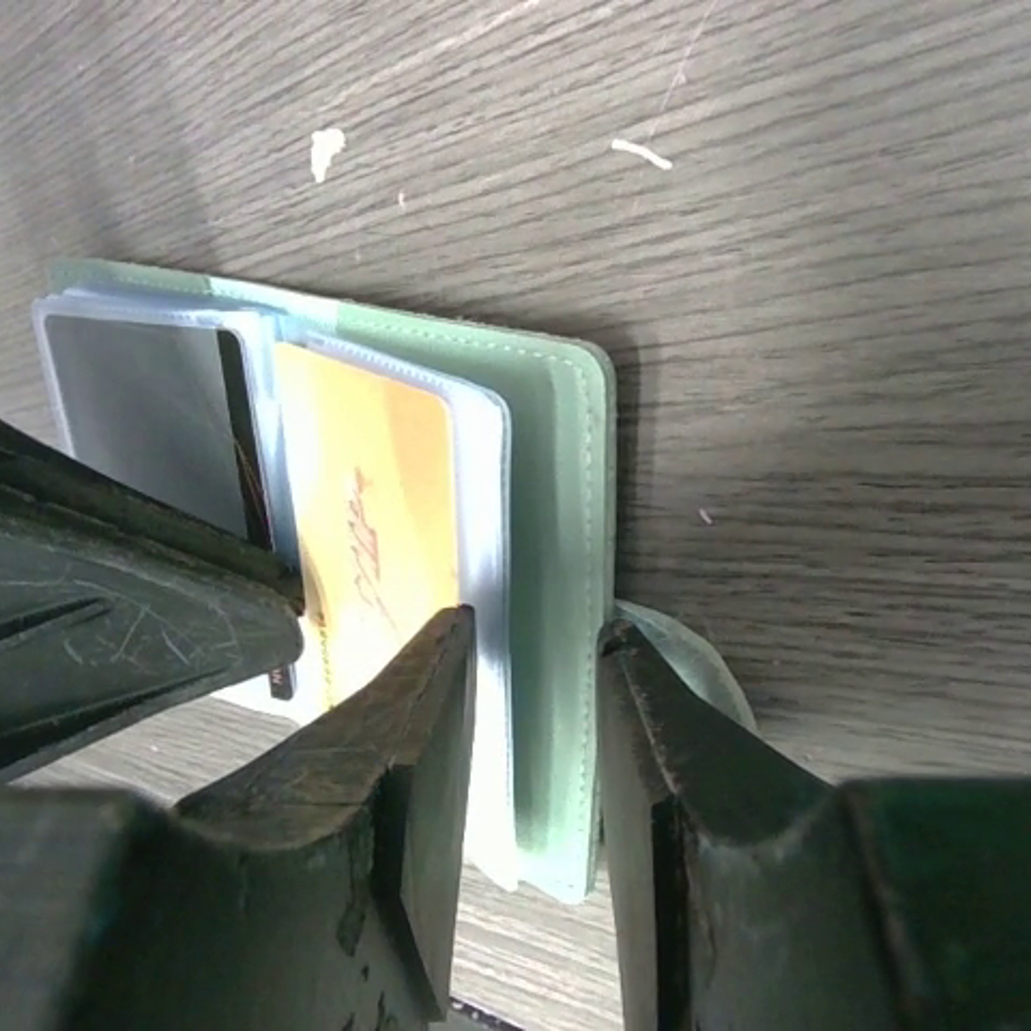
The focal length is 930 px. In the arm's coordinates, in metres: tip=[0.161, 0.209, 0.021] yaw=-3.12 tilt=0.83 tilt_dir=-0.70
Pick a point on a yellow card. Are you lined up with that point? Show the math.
Yellow card: pixel (370, 460)
Spot straight below the gripper: (552, 628)
Offset right in the image ≈ -0.037 m
Offset up in the image ≈ 0.023 m
Image right, in the arm's axes = (cos(yaw), sin(yaw)) = (cos(-3.12), sin(-3.12)) = (-1.000, -0.022)
Image up, in the arm's axes = (-sin(yaw), cos(yaw)) = (0.022, -1.000)
Move = offset right × image right + offset up × image up = -0.037 × (-1.000, -0.022) + 0.023 × (0.022, -1.000) = (0.038, -0.022) m
New position = tip + move = (0.161, 0.209) + (0.038, -0.022) = (0.199, 0.187) m
Distance to move = √(0.038² + (-0.022)²) = 0.044 m
Lined up (within 0.02 m)? 0.044 ≥ 0.02, so no
